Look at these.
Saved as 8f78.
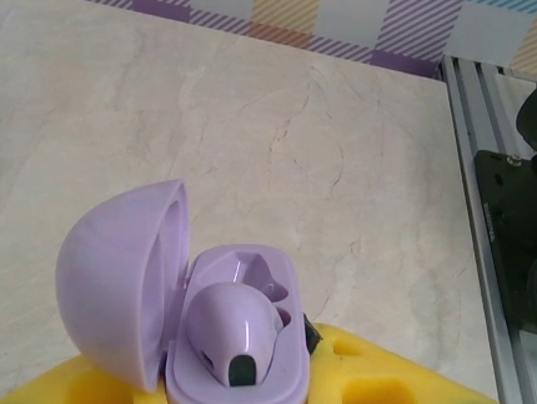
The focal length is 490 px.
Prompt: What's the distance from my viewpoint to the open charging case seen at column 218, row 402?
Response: about 2.5 inches

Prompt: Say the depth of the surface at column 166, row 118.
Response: about 18.3 inches

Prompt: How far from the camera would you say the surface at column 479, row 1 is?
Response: about 23.9 inches

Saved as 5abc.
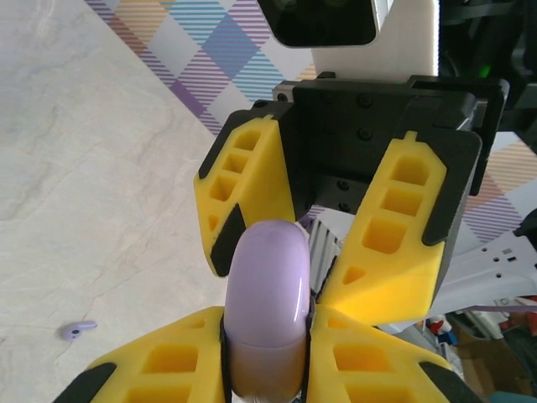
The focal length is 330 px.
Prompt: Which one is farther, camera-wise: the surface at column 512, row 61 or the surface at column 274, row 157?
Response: the surface at column 512, row 61

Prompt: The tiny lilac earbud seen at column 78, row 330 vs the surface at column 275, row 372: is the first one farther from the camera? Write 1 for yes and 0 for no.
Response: 1

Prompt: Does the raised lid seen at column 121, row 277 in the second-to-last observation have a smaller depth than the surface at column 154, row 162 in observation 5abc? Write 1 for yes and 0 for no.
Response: 1

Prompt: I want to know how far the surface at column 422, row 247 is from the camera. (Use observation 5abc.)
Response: about 3.5 inches

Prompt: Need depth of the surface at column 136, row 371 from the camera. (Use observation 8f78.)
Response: about 2.4 inches

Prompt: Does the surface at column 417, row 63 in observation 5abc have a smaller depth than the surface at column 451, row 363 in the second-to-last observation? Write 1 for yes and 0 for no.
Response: 1

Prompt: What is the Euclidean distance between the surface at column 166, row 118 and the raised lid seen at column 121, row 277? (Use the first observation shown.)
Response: about 16.6 inches

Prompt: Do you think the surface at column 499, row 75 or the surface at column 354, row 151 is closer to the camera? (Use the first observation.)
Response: the surface at column 354, row 151

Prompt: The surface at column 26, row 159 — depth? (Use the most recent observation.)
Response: about 14.7 inches

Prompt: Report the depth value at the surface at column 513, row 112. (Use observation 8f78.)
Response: about 22.7 inches

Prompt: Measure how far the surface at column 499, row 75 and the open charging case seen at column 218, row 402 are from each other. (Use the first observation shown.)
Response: about 26.6 inches

